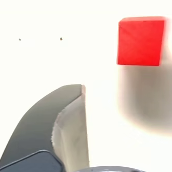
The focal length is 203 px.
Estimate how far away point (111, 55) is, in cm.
24.0
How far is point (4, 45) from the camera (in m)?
0.275
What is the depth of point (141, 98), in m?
0.254
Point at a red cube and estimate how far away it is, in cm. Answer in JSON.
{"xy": [141, 41], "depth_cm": 18.5}
